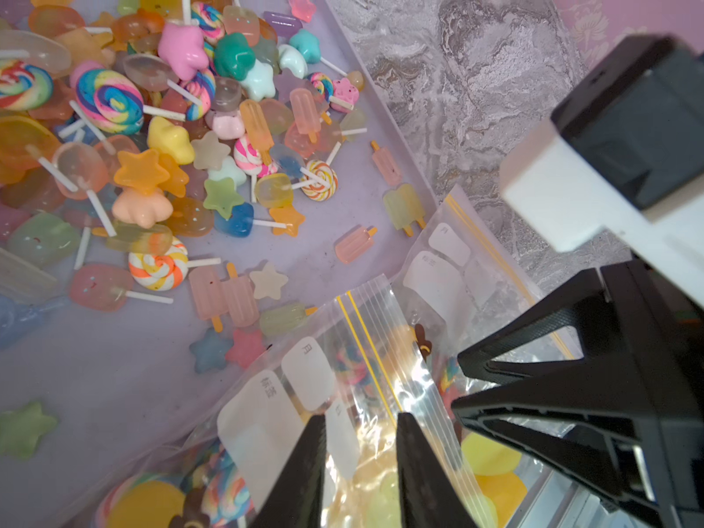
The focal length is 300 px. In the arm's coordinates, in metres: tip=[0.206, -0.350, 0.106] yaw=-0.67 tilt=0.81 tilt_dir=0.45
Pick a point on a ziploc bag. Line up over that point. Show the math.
Ziploc bag: at (346, 369)
Going straight down, the gripper lands at: (325, 402)
Error right in the picture ≈ 0.011 m
Error up in the picture ≈ 0.012 m
Picture right, in the arm's axes = (cos(yaw), sin(yaw)) = (cos(-0.67), sin(-0.67)) = (0.784, -0.621)
Picture up, in the arm's axes = (-sin(yaw), cos(yaw)) = (0.621, 0.784)
Move = error right × picture right + error up × picture up = 0.011 × (0.784, -0.621) + 0.012 × (0.621, 0.784) = (0.016, 0.003) m
New position = tip + move = (0.206, -0.350) + (0.016, 0.003) = (0.222, -0.347) m
Distance to move = √(0.016² + 0.003²) = 0.016 m
Lined up before moving (within 0.02 m)? 0.016 < 0.02, so yes
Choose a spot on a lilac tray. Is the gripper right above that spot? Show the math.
Lilac tray: at (106, 367)
Going straight down, the gripper lands at: (325, 402)
Error right in the picture ≈ -0.094 m
Error up in the picture ≈ 0.012 m
Picture right, in the arm's axes = (cos(yaw), sin(yaw)) = (cos(-0.67), sin(-0.67)) = (0.784, -0.621)
Picture up, in the arm's axes = (-sin(yaw), cos(yaw)) = (0.621, 0.784)
Move = error right × picture right + error up × picture up = -0.094 × (0.784, -0.621) + 0.012 × (0.621, 0.784) = (-0.066, 0.068) m
New position = tip + move = (0.206, -0.350) + (-0.066, 0.068) = (0.140, -0.282) m
Distance to move = √((-0.066)² + 0.068²) = 0.095 m
Lined up (within 0.02 m)? 0.095 ≥ 0.02, so no
